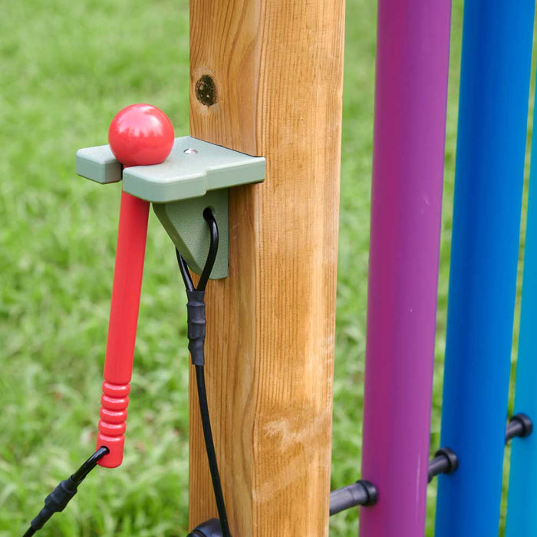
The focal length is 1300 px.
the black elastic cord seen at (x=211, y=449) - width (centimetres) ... 0.6
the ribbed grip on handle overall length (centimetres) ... 6.7
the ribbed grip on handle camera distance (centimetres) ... 105.1
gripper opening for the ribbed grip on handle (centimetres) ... 2.1
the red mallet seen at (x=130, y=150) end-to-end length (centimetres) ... 28.8
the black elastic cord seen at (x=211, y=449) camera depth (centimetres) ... 106.2
